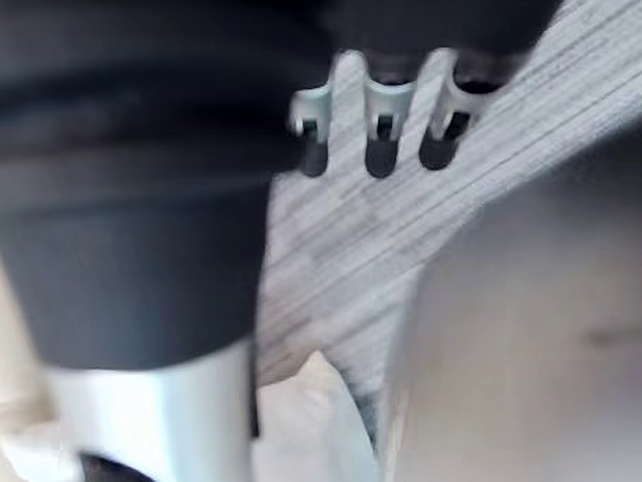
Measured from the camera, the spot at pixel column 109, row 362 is 6.7 cm away.
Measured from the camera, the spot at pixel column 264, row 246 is 7.9 cm away.
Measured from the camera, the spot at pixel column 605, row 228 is 14.9 cm away.
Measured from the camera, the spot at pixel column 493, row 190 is 56.4 cm away.
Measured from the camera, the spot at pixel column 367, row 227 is 62.1 cm away.
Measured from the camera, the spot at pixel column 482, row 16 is 8.2 cm away.
